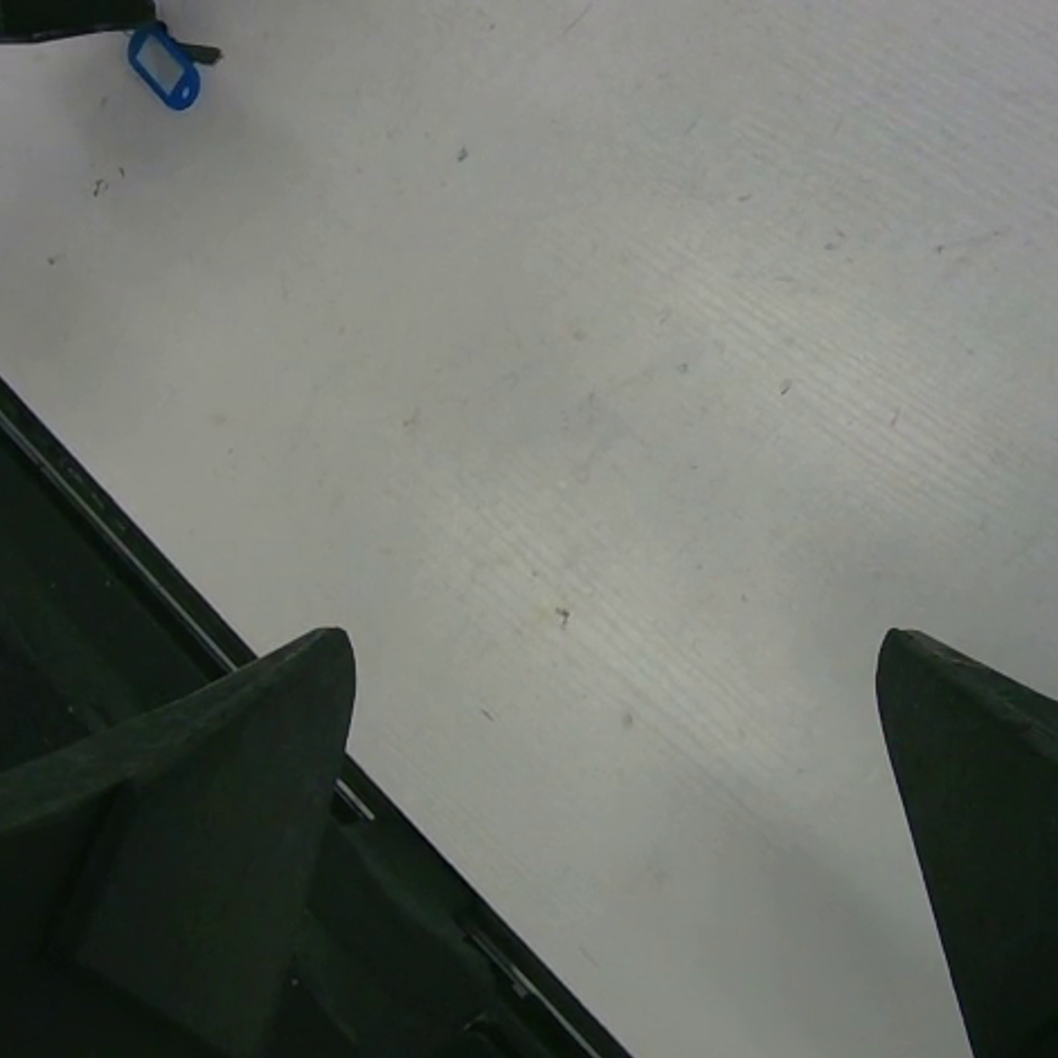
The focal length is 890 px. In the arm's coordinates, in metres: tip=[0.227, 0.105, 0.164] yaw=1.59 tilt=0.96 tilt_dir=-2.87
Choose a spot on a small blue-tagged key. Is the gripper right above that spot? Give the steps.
Small blue-tagged key: pixel (163, 61)
Where the gripper would land: (777, 617)
Offset right in the image ≈ -0.282 m
Offset up in the image ≈ 0.251 m
Image right, in the arm's axes = (cos(yaw), sin(yaw)) = (cos(1.59), sin(1.59)) = (-0.019, 1.000)
Image up, in the arm's axes = (-sin(yaw), cos(yaw)) = (-1.000, -0.019)
Move = offset right × image right + offset up × image up = -0.282 × (-0.019, 1.000) + 0.251 × (-1.000, -0.019) = (-0.246, -0.287) m
New position = tip + move = (0.227, 0.105) + (-0.246, -0.287) = (-0.019, -0.182) m
Distance to move = √((-0.246)² + (-0.287)²) = 0.378 m
Lined up (within 0.02 m)? 0.378 ≥ 0.02, so no
